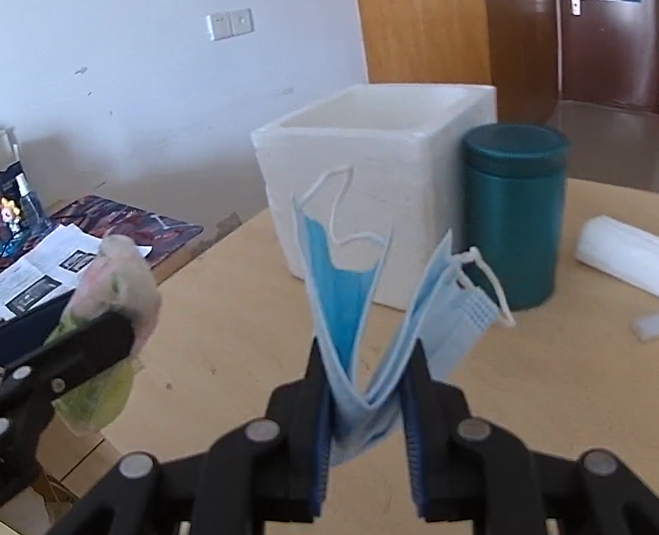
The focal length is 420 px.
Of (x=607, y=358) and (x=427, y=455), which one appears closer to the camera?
(x=427, y=455)

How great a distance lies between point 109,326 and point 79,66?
3.336 feet

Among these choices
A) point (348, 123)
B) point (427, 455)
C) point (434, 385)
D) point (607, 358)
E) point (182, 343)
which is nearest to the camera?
point (427, 455)

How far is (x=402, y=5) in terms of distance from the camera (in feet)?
4.93

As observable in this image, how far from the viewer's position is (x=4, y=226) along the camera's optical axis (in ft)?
2.22

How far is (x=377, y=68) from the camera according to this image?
1.76 metres

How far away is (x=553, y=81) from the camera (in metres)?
2.98

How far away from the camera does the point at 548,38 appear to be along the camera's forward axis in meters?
2.59

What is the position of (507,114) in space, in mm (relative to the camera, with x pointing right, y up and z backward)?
(855, 739, -1809)

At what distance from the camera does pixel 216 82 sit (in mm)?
1185

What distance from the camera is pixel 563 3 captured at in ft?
9.21

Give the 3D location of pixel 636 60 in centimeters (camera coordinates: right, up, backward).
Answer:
(272.2, 184.2, -268.3)

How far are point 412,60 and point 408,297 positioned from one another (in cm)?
160.1

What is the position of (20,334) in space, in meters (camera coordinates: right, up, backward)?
(-0.132, -0.030, -0.142)

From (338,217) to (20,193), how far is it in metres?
0.71

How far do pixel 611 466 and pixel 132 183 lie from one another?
1186 millimetres

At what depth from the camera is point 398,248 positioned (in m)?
0.33

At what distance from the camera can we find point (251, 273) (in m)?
0.47

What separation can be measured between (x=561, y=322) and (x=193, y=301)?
1.195 ft

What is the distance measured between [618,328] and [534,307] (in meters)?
0.08

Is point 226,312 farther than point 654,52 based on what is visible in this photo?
No

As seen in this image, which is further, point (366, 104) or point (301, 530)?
point (366, 104)

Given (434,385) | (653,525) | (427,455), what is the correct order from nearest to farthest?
(653,525)
(427,455)
(434,385)
